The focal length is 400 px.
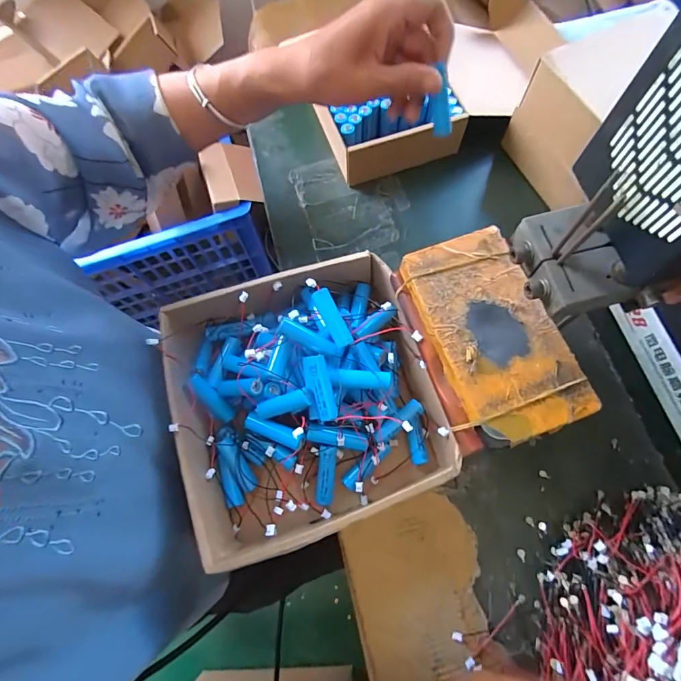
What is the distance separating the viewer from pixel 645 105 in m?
0.145

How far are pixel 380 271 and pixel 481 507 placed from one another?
0.216 meters

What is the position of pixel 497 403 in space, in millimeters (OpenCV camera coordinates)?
(104, 42, 264)

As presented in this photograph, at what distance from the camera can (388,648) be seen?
0.299 metres

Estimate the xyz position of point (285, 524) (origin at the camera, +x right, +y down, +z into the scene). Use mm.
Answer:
(-44, 145, 315)

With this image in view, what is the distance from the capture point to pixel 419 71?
29.1 cm

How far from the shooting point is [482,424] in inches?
10.29

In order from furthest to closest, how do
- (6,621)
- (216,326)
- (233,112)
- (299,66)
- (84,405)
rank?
1. (216,326)
2. (233,112)
3. (299,66)
4. (84,405)
5. (6,621)

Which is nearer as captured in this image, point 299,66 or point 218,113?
point 299,66

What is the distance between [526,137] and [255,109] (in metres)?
0.280

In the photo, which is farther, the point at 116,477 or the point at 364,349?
the point at 364,349

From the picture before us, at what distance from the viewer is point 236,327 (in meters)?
0.369

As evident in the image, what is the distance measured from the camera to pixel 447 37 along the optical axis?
287 millimetres

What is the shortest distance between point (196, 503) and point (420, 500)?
178 millimetres

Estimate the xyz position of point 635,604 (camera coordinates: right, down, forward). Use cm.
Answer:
(21.0, 18.8, 28.3)

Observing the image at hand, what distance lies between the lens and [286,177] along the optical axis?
0.454 meters

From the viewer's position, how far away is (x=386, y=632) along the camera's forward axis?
11.99 inches

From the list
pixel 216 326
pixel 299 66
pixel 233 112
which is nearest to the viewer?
pixel 299 66

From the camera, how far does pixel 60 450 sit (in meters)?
0.215

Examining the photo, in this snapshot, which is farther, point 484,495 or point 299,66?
point 484,495

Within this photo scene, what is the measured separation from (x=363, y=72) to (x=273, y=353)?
0.216 metres

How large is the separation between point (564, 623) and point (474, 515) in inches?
3.61

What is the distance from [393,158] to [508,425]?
1.015 ft
